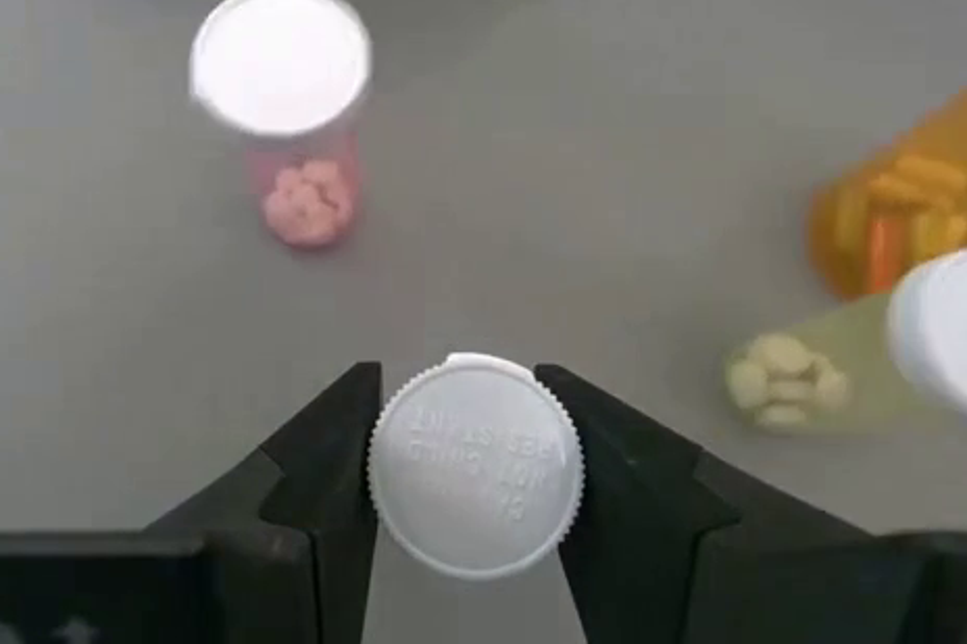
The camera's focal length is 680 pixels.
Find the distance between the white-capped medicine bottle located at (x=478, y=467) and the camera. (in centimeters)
~8.0cm
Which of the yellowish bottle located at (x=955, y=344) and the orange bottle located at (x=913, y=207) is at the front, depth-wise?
the yellowish bottle
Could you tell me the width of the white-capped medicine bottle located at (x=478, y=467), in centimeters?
~2.5cm
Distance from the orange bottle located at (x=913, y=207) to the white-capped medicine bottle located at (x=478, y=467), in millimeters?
~121mm
